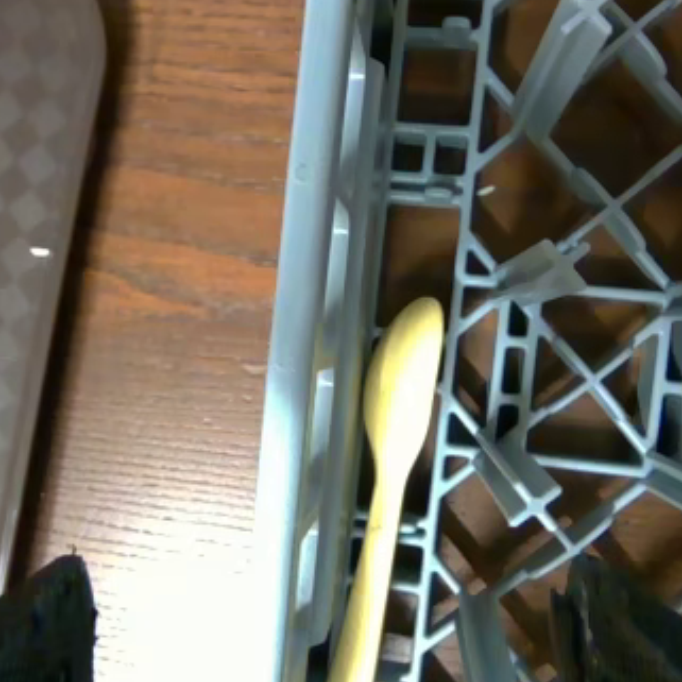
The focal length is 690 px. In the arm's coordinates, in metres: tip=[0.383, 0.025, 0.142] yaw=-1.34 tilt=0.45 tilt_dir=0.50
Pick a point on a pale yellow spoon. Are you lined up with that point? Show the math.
Pale yellow spoon: pixel (400, 377)
Spot straight below the gripper: (369, 474)
Gap right in the image ≈ 0.009 m
Gap up in the image ≈ 0.031 m
Image right, in the arm's axes = (cos(yaw), sin(yaw)) = (cos(-1.34), sin(-1.34)) = (0.229, -0.973)
Image up, in the arm's axes = (-sin(yaw), cos(yaw)) = (0.973, 0.229)
Move = gap right × image right + gap up × image up = 0.009 × (0.229, -0.973) + 0.031 × (0.973, 0.229) = (0.032, -0.002) m
Target = tip + move = (0.383, 0.025) + (0.032, -0.002) = (0.415, 0.023) m
Length of the move = √(0.032² + (-0.002)²) = 0.032 m
Lined up (within 0.02 m)? 0.032 ≥ 0.02, so no
